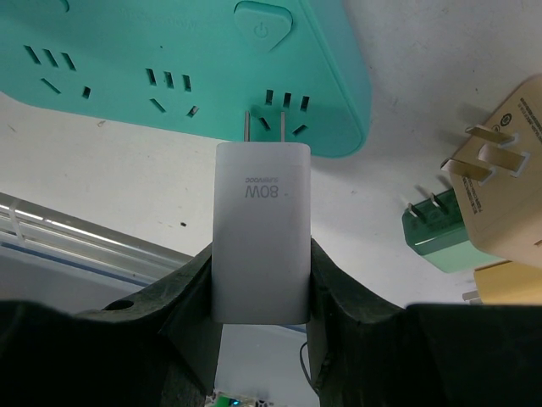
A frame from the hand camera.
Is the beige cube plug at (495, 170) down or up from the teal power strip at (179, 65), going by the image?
down

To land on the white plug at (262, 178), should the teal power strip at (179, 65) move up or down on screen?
down

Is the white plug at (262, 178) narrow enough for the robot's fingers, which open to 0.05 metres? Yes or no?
yes

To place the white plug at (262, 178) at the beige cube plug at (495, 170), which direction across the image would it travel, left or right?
right

